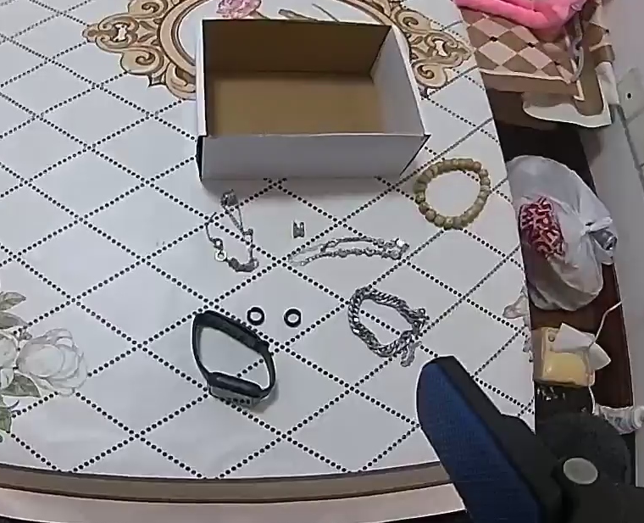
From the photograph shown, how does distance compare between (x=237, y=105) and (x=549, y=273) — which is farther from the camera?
(x=549, y=273)

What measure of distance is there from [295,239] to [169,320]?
0.12 meters

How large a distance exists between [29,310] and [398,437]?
304mm

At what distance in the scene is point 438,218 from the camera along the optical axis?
457 mm

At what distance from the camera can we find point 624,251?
92.5 centimetres

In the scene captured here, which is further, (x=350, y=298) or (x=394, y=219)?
(x=394, y=219)

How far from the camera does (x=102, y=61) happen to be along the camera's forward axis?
0.44m

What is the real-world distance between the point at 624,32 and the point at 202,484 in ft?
3.43

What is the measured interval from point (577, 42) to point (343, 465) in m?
0.95

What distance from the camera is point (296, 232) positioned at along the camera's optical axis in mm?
424

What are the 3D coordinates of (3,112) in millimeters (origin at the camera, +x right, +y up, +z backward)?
(-289, 136, -399)

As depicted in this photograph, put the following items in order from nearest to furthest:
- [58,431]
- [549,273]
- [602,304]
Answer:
[58,431], [549,273], [602,304]

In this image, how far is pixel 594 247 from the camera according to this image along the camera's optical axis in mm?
860

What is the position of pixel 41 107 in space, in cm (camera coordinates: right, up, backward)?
(-25.2, 14.0, -40.9)

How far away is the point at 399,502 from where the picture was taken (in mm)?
379

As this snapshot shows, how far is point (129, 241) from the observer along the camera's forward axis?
39.1 centimetres

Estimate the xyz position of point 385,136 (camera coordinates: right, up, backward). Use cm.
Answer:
(5.1, 9.5, -39.4)

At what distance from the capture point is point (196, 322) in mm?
380

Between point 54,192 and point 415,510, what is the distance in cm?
39.5

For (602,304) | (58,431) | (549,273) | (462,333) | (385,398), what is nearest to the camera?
(58,431)

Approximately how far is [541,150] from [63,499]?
1.08 m

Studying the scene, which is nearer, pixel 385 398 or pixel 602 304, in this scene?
pixel 385 398

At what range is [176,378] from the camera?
14.46 inches
